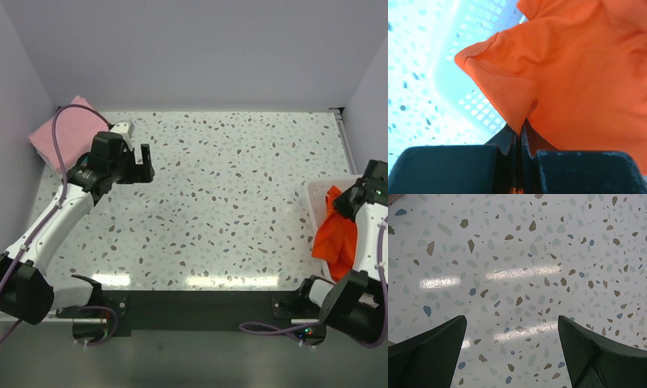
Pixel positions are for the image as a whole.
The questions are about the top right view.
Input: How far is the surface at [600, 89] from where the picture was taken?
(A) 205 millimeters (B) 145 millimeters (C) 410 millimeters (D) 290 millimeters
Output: A
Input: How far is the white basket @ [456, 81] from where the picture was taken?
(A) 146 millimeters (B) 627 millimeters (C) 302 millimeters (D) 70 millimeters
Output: C
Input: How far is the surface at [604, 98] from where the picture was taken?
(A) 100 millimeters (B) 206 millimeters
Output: B
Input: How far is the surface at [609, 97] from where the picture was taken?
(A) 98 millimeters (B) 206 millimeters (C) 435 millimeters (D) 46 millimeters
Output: B
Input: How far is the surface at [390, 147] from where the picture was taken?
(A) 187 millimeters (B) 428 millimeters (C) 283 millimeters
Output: B
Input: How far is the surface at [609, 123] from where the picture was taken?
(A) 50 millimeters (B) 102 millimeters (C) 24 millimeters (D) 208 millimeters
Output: D
